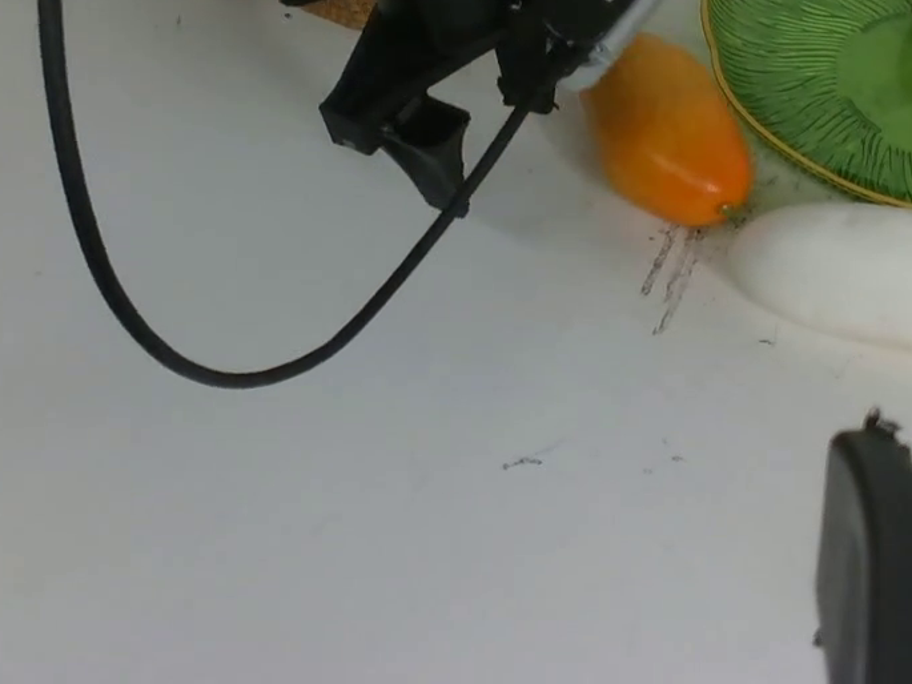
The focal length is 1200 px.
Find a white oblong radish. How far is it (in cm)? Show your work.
Pixel: (888, 276)
Opposite edges: (877, 343), (903, 209)
Apparent size = √((903 - 877)² + (343 - 209)²) = 136 px
Real size ≈ 5.8 cm
Distance from the camera = focal length · real size / apparent size = 1200 · 5.8 / 136 = 51.2 cm
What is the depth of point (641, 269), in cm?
55.9
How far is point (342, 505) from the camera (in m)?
0.493
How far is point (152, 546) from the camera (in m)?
0.488
